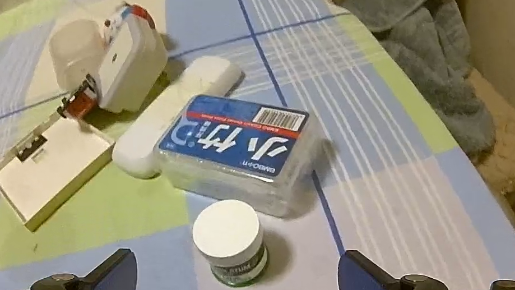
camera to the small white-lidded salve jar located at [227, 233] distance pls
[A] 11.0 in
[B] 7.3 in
B
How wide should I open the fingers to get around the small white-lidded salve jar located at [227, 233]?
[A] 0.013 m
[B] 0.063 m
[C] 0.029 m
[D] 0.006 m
C
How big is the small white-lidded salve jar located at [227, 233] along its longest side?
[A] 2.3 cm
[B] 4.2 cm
B
